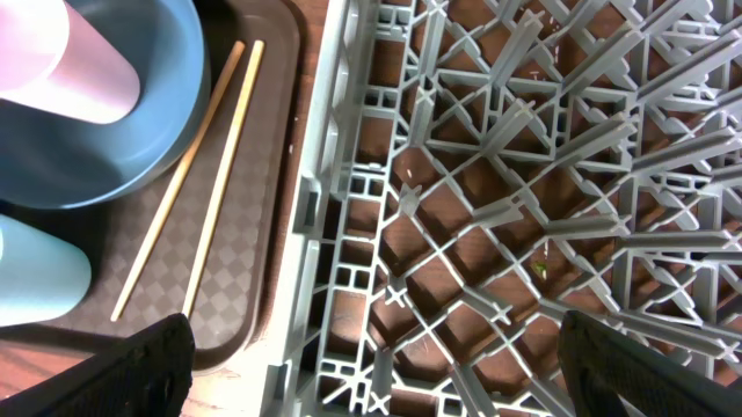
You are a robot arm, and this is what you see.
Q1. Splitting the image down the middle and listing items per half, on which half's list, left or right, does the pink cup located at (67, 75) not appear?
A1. Right

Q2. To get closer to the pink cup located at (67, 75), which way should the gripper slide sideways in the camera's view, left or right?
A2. Left

